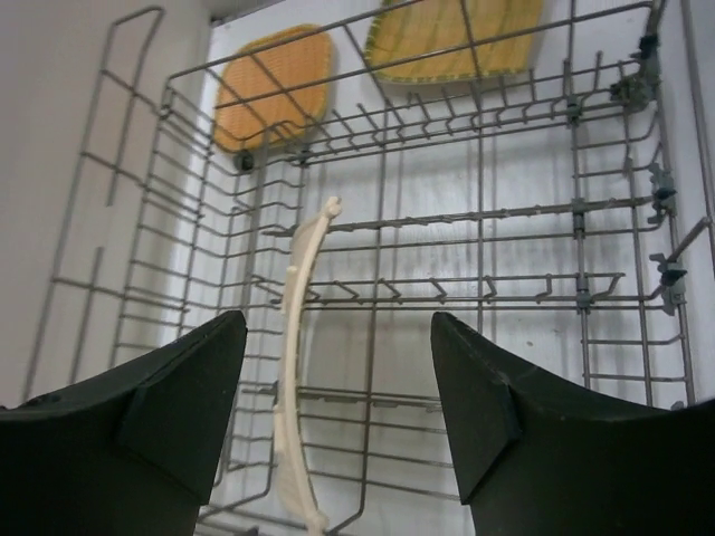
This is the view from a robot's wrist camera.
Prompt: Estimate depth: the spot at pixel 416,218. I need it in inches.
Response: around 19.3 in

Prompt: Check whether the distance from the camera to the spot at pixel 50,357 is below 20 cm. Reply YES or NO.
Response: NO

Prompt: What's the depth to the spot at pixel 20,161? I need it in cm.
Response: around 48.7 cm

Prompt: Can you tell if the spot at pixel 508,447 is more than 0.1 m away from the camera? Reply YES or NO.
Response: NO

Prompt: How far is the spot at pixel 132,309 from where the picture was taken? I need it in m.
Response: around 0.607 m

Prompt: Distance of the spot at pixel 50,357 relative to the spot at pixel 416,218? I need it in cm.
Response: around 45.1 cm

